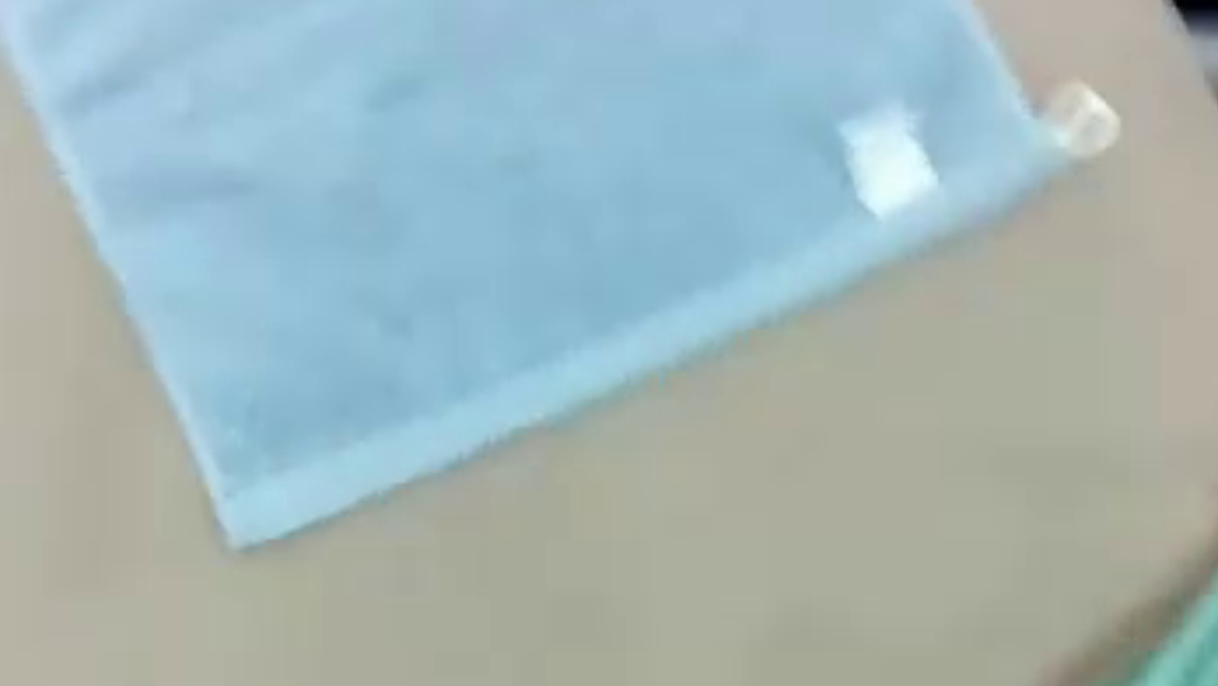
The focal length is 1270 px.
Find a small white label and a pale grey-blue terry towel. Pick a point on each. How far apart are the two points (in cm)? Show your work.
Small white label: at (887, 159), depth ≈ 46.6 cm
Pale grey-blue terry towel: at (491, 29), depth ≈ 43.5 cm
Gap in the image plane ≈ 15.2 cm
Depth gap = 46.6 - 43.5 = 3.1 cm
Total distance = √(gap in the image plane² + depth gap²) = √(15.2² + 3.1²) = 15.5 cm
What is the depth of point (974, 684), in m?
0.480
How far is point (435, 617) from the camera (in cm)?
43.6
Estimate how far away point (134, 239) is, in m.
0.411
